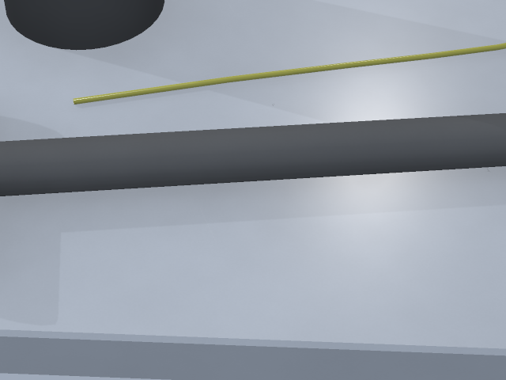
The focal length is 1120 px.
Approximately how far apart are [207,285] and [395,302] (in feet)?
0.26

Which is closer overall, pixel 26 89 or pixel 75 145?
pixel 75 145

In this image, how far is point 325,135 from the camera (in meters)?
0.51

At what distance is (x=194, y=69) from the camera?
581 millimetres

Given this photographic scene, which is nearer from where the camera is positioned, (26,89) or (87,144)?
(87,144)

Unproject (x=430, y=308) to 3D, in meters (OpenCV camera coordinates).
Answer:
(0.075, 0.050, 0.471)

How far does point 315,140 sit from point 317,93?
66 millimetres

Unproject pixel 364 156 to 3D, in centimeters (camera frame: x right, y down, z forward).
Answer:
(5.1, -1.5, 50.9)

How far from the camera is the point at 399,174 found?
528 mm

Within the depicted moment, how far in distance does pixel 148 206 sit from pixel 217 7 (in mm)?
155

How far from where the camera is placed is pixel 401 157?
0.51 meters

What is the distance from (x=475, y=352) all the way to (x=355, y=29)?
217mm

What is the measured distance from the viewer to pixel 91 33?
1.918 ft

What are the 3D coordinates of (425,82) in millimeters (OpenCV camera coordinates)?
(89, -55, 576)

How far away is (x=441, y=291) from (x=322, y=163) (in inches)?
3.16

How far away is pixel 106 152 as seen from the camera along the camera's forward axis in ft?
1.64

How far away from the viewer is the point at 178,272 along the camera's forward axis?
19.04 inches

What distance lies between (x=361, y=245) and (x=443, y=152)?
0.195ft

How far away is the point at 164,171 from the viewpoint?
503mm

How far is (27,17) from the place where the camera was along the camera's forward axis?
1.923 ft
